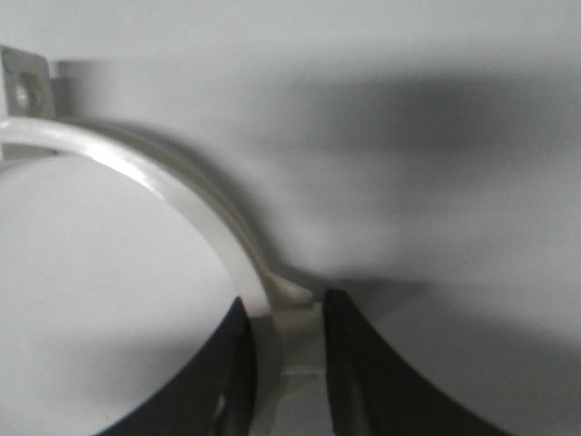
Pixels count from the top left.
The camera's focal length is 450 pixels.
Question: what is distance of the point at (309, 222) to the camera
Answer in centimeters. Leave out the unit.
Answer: 11.7

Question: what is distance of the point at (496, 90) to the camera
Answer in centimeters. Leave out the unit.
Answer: 11.0

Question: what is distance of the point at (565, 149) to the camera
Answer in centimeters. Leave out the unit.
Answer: 11.1

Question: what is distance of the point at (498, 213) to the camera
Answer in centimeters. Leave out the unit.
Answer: 11.5

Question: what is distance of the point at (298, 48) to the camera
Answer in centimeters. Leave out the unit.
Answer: 11.1

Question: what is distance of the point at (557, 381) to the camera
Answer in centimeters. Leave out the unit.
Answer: 12.0

